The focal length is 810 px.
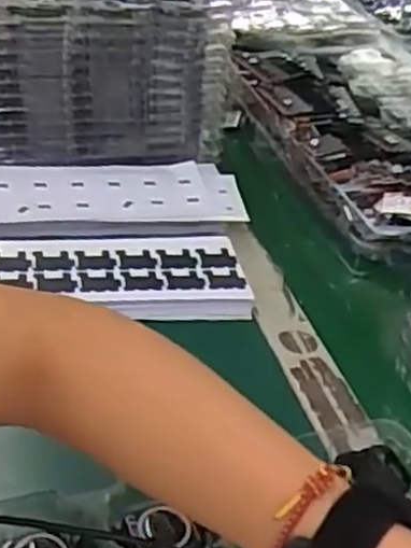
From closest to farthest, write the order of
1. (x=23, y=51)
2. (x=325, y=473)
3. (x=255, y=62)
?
1. (x=325, y=473)
2. (x=23, y=51)
3. (x=255, y=62)

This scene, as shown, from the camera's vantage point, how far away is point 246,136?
961 mm

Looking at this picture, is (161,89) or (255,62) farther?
(255,62)

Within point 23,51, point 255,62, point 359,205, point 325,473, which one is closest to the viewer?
point 325,473

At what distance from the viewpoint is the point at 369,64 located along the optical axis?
3.826ft

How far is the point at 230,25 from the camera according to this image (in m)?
1.285

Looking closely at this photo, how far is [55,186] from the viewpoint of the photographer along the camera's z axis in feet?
2.327

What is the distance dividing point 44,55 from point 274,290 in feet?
0.932

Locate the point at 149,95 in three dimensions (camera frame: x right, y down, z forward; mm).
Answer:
(-53, -166, 744)

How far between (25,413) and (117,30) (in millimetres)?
465

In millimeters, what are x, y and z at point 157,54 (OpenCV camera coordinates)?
(-44, -201, 734)

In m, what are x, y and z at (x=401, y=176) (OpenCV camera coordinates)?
(0.188, -0.094, 0.773)

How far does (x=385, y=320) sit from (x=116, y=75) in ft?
1.145

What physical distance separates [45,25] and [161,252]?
221 millimetres

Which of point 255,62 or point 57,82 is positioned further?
point 255,62

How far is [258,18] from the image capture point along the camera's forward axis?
1328 millimetres

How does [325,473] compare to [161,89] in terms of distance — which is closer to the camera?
[325,473]

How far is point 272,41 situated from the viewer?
4.054 ft

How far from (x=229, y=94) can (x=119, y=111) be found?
30.1 cm

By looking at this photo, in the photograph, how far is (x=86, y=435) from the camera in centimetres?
34.4

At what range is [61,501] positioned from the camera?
430mm

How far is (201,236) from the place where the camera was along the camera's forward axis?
0.683 meters

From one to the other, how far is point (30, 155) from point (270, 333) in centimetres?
29.0
